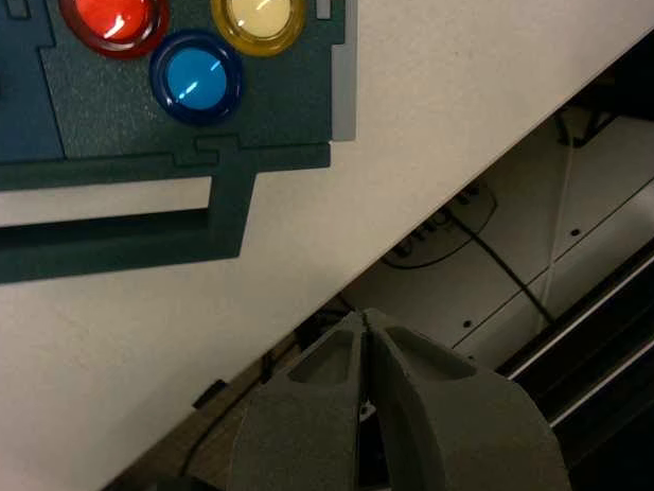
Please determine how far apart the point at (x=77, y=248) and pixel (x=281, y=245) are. 0.137m.
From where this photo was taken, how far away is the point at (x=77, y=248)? 0.183m.
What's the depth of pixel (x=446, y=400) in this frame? 0.080m.
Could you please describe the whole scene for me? A dark green device with round, colourful buttons and a handle-like frame rests on a pale tabletop at the upper left. A dark two-fingered gripper reaches in from the bottom of the view. Beyond the table's edge, a darker area below holds cables and pale panels.
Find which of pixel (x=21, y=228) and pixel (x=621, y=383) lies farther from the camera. Pixel (x=621, y=383).
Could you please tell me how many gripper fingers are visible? Two fingers
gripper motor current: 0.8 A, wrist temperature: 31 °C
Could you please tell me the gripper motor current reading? The gripper motor current is 0.8 A.
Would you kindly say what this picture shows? It shows a robot's gripper near the edge of a light-coloured table, with a dark green push-button device lying on top.
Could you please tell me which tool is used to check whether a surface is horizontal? A spirit level
